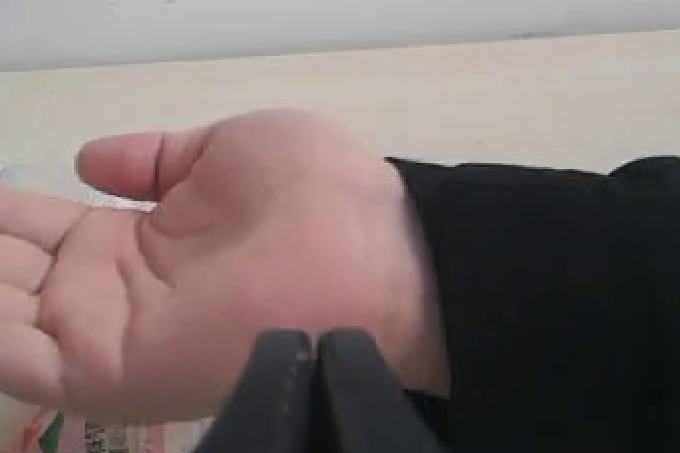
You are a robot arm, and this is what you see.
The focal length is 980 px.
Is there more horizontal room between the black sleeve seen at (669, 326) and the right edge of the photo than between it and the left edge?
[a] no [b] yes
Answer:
[a]
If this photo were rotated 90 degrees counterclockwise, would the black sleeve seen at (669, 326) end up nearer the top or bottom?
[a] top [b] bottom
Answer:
[a]
